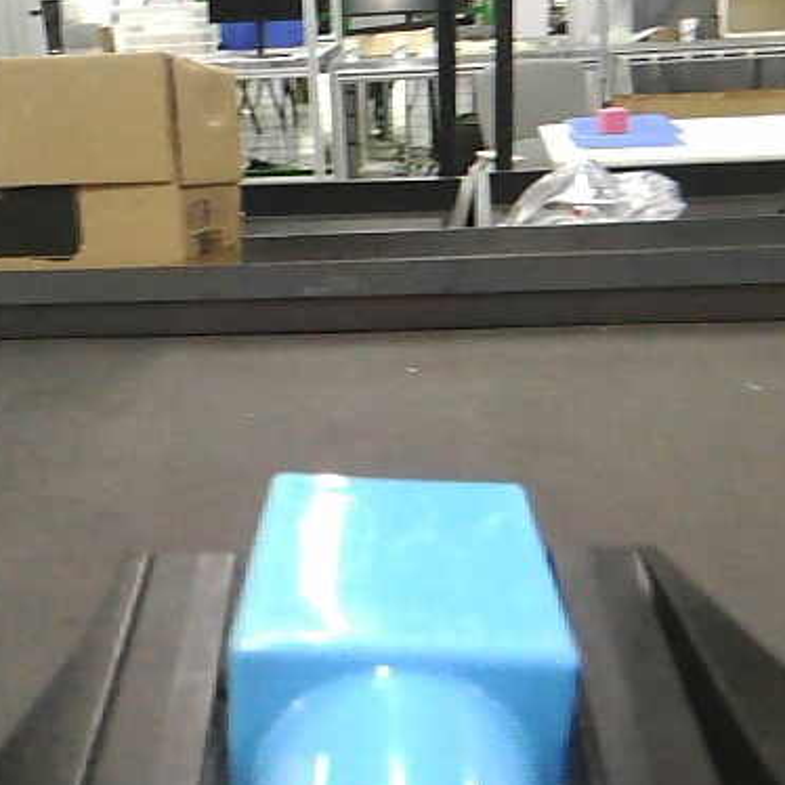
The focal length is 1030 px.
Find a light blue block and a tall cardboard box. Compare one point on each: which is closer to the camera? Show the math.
Light blue block: at (404, 655), depth: about 8.4 cm
Tall cardboard box: at (40, 162), depth: about 103.4 cm
Compare the depths: 8.4 < 103.4
Answer: light blue block
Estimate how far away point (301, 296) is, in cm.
103.3
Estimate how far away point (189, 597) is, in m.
0.097
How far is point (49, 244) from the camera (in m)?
1.062
